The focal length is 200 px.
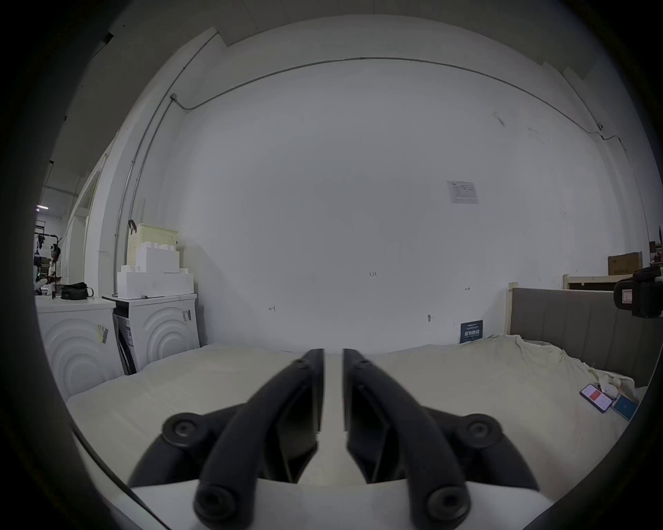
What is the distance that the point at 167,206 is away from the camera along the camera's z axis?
145.0cm

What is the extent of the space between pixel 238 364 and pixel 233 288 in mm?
583

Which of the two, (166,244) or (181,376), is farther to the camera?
(166,244)

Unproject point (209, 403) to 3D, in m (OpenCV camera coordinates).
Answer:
(-0.430, 0.481, 0.481)

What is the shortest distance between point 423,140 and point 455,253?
0.826 metres

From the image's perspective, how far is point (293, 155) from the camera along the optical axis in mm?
1257

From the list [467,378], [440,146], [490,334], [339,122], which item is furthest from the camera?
[339,122]

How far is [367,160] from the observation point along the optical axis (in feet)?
3.837

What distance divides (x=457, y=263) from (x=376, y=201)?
636 mm

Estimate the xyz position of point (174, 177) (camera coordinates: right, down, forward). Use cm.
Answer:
(-163.8, -91.5, 146.8)

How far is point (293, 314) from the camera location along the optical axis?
1.179 metres

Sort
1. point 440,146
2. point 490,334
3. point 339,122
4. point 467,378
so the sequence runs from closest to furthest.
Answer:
point 467,378
point 490,334
point 440,146
point 339,122

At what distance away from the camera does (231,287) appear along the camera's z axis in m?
1.263

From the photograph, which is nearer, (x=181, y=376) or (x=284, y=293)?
(x=181, y=376)

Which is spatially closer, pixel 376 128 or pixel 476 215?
pixel 476 215

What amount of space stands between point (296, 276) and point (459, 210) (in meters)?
1.131

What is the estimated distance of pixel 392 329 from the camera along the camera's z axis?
1.082 m

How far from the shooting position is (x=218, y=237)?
1308 mm

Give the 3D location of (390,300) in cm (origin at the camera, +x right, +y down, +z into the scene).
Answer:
(34.0, 20.5, 109.7)

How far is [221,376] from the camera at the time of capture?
2.241 feet

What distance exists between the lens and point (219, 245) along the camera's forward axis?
1301 mm

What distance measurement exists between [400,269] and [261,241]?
89.6cm

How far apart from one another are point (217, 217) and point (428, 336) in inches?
66.74
